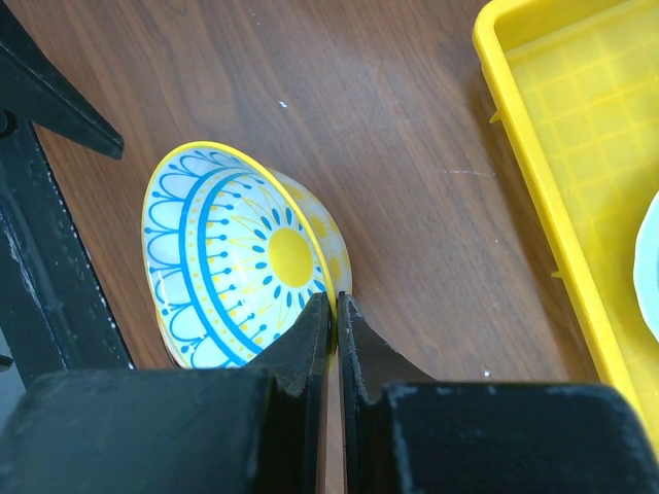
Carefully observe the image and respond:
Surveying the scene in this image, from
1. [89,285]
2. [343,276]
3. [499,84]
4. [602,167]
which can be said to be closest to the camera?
[343,276]

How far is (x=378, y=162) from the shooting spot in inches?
12.98

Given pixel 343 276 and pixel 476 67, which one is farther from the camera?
pixel 476 67

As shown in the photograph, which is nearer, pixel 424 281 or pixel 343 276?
pixel 343 276

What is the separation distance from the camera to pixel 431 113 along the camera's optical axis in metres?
0.322

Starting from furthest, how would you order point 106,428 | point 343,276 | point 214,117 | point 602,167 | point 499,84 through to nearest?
1. point 214,117
2. point 602,167
3. point 499,84
4. point 343,276
5. point 106,428

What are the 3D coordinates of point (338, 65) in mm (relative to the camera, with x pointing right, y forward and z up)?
(0, 333, 155)

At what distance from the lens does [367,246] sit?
0.333m

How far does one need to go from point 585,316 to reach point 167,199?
0.252m

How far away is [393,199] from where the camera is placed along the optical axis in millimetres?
329

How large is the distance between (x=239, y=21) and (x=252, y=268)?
24.6 centimetres

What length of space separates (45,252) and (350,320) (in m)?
0.389

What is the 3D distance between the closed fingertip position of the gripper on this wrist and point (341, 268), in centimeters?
1.5

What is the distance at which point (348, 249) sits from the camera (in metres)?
0.335

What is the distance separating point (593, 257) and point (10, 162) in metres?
0.521

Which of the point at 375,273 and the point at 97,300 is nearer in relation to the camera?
the point at 375,273

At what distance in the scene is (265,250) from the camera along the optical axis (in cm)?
21.7

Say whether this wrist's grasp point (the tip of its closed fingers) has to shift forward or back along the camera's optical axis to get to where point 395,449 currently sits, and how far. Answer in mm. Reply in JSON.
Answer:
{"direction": "back", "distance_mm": 116}

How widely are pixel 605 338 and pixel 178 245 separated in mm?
258

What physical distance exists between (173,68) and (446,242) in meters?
0.282

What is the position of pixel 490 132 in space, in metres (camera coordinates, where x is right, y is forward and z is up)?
(0.119, 0.315, 0.095)

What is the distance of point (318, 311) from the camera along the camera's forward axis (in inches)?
4.72

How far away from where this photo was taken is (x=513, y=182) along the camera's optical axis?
313mm

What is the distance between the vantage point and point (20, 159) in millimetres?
382

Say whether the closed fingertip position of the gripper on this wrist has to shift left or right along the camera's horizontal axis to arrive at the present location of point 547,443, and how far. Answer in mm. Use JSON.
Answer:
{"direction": "right", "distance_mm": 17}

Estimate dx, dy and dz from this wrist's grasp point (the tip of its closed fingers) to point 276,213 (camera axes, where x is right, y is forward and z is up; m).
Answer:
(-0.029, 0.054, 0.038)

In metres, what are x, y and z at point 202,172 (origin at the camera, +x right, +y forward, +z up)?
(-0.061, 0.182, 0.036)
